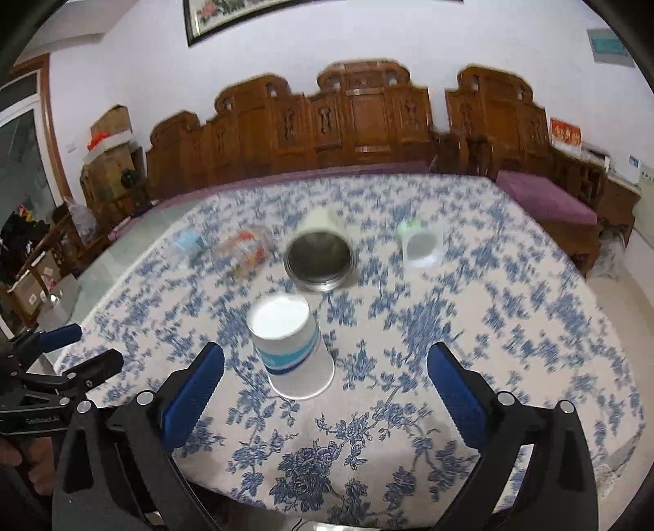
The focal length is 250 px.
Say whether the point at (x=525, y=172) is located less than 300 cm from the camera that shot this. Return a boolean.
True

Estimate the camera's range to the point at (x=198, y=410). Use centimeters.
I'd estimate 8.0 cm.

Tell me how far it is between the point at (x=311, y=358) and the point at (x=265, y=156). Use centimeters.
Just about 147.8 cm.

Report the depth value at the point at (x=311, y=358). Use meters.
The point at (x=311, y=358) sits about 0.203 m away.

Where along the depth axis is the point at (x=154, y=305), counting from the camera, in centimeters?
Roughly 37.1 cm from the viewpoint.

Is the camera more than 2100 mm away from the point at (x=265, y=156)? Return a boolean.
False

